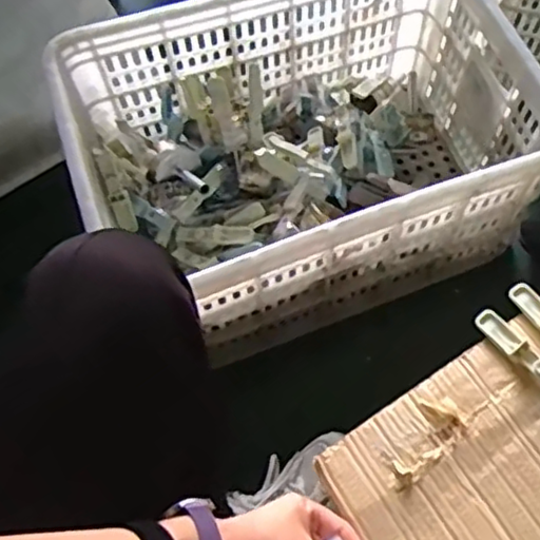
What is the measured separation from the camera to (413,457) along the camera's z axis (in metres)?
0.584

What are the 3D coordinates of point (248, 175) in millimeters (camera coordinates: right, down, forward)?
(-24, -117, 848)

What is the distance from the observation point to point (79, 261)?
1.717 ft

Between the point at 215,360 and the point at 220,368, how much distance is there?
0.019 metres

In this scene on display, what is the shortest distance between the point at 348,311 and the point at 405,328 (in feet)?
0.275

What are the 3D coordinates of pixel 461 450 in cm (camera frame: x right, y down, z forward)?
(16.3, 15.1, 58.6)

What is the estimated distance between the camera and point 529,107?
0.782m

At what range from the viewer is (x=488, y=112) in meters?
0.873

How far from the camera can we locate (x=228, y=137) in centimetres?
83.8

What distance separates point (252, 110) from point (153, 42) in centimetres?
14.1

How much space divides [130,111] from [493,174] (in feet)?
1.533

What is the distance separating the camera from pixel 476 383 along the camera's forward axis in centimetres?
60.6

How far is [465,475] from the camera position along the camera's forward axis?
579mm

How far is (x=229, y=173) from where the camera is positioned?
895 mm

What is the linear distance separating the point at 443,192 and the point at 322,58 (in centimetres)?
33.6

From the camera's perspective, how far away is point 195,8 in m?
0.784

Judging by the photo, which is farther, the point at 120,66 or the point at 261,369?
the point at 261,369

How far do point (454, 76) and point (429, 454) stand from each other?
55.7cm

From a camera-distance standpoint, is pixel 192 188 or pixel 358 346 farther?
pixel 358 346

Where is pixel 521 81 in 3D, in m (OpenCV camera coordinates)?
(0.300, -0.224, 0.781)
